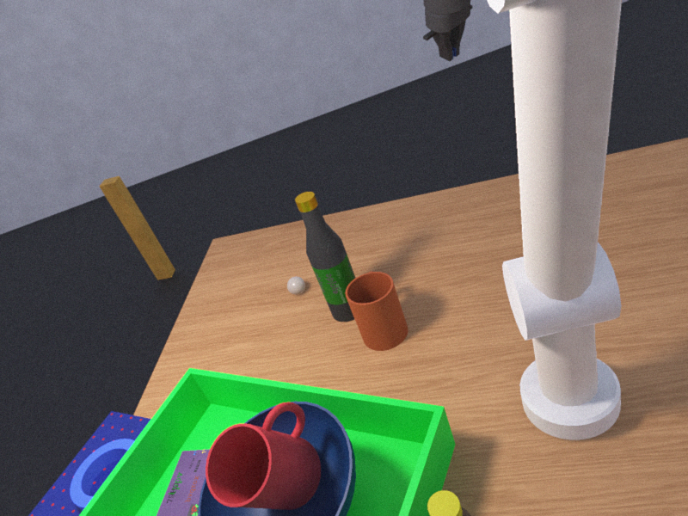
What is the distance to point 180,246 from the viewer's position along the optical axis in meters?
2.708

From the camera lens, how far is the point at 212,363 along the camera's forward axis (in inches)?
38.31

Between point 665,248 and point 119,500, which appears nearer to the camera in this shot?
point 119,500

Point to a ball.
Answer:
[296, 285]

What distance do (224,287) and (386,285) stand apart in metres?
0.406

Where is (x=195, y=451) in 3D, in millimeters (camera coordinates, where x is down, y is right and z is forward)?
(271, -208, 802)

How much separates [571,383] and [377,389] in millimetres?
278

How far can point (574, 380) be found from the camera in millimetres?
640

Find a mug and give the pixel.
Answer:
(378, 315)

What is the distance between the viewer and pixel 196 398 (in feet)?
2.835

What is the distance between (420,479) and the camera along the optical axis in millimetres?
606

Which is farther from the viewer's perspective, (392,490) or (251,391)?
(251,391)

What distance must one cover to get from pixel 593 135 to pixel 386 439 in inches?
19.00

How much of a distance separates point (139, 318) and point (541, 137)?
216.3 cm

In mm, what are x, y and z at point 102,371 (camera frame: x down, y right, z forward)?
(421, -890, 2108)

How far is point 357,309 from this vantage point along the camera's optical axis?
0.837 metres

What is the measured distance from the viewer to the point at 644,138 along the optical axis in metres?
2.277

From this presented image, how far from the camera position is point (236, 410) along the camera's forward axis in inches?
34.04

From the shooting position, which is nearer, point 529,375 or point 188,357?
point 529,375

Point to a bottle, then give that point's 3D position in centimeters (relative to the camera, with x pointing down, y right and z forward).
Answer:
(327,257), at (-0.1, -2.6, 87.8)
